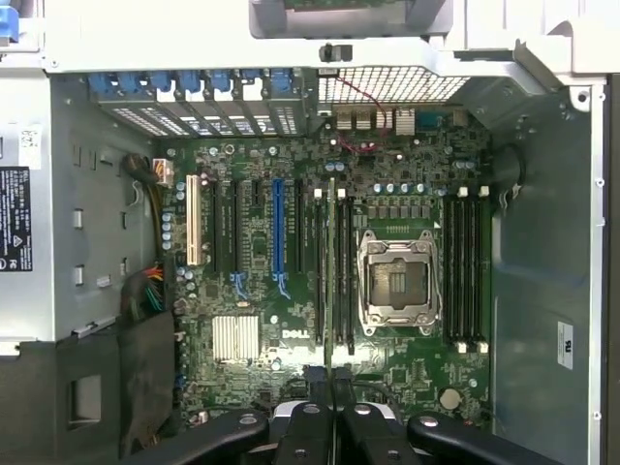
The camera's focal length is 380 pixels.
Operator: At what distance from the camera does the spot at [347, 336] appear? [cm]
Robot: It's about 37.6 cm away.
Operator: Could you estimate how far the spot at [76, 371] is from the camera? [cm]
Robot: The depth is 24.2 cm.
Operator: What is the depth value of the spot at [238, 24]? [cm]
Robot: Maybe 38.7 cm.
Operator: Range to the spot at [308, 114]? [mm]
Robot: 359 mm.
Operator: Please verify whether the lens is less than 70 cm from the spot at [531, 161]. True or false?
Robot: true
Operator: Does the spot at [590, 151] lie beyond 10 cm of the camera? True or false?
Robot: true
